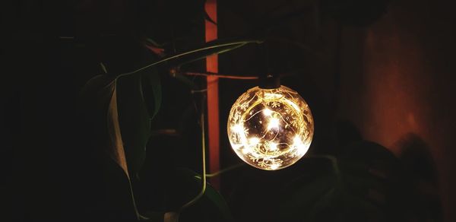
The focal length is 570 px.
By my estimate, the green leaf at pixel (196,54) is 65.7 centimeters from the camera.
By my estimate, the glowing glass globe is 63.8 centimeters from the camera.
By my estimate, the thin twig at pixel (220,75) is 72.2 centimeters from the camera.
